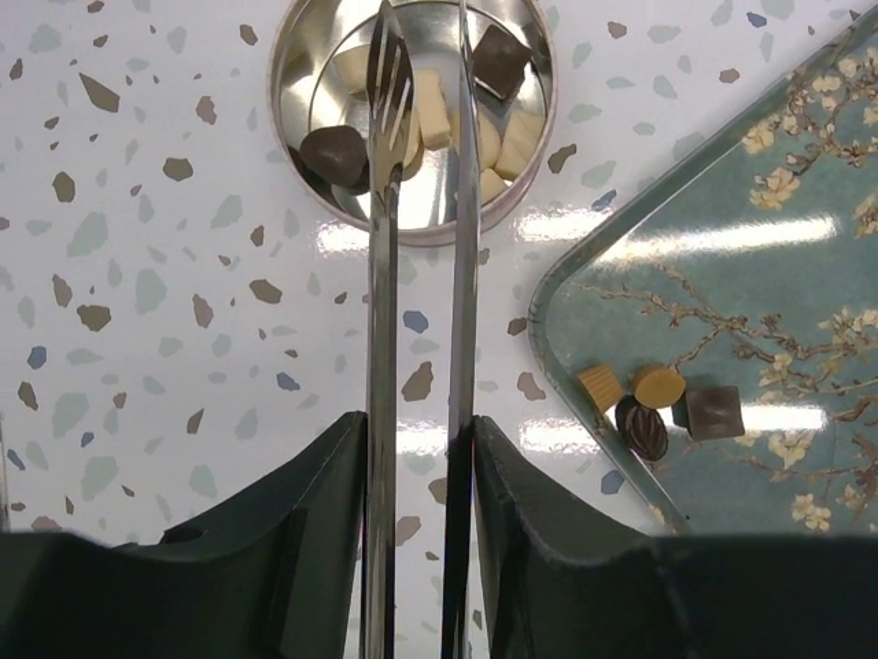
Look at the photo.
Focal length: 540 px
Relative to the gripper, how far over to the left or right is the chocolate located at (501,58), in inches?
right by 1.4 in
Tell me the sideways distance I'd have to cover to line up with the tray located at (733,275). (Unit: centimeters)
right by 16.3 cm
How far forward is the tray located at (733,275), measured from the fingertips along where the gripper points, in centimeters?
approximately 13.3 cm
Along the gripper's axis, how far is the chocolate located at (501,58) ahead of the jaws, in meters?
approximately 0.203 m
